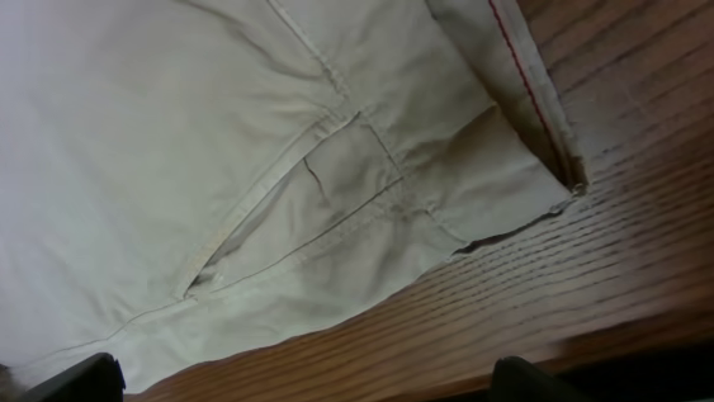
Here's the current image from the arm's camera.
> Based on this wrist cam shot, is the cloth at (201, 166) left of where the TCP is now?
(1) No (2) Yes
(2)
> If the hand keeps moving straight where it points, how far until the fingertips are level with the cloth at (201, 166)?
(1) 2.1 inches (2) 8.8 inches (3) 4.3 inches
(3)
